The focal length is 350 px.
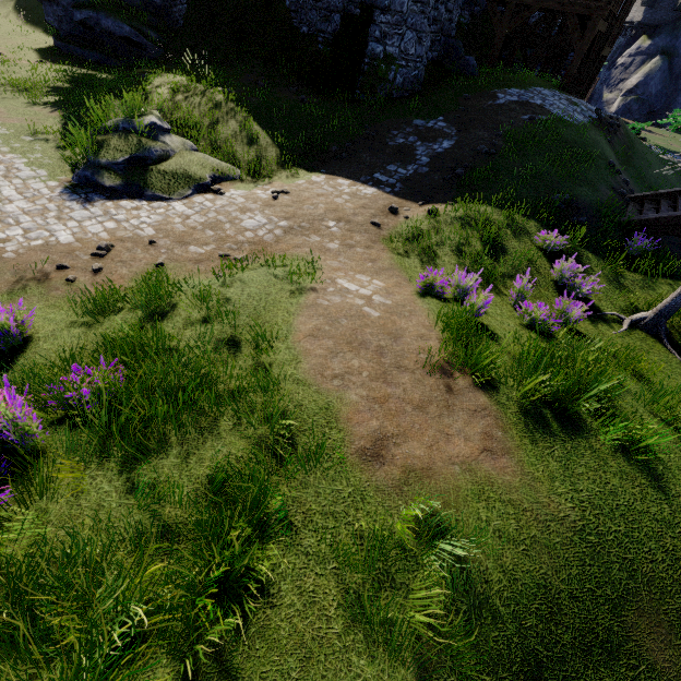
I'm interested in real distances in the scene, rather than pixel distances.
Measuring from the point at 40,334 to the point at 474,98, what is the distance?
53.8ft

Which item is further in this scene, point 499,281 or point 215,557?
point 499,281

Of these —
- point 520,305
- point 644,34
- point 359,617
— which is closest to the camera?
point 359,617

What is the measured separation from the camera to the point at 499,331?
6267 millimetres

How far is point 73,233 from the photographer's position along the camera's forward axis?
768 centimetres

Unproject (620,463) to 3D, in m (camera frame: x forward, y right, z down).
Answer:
(4.26, 3.38, 1.48)

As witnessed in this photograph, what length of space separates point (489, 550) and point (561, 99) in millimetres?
18355

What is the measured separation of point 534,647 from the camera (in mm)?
3141

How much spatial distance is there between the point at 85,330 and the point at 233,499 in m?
4.10

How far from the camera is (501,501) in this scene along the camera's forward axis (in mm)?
3802

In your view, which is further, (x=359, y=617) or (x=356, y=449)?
(x=356, y=449)

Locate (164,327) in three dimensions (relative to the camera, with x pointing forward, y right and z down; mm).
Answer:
(4971, -2525, -183)

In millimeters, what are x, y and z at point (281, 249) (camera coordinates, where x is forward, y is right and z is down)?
(8429, -1445, -2210)

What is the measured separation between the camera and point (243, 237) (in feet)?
28.1

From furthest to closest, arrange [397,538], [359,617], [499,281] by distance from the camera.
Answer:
[499,281] → [397,538] → [359,617]

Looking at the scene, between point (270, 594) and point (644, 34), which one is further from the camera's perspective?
point (644, 34)

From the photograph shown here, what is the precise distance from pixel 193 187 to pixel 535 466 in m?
10.4

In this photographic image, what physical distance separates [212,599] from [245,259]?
6.19 m

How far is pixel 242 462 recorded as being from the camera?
133 inches

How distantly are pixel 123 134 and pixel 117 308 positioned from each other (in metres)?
6.71

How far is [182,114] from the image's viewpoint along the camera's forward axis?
1305 cm

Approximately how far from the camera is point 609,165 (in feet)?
40.2

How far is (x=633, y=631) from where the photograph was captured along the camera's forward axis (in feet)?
11.2
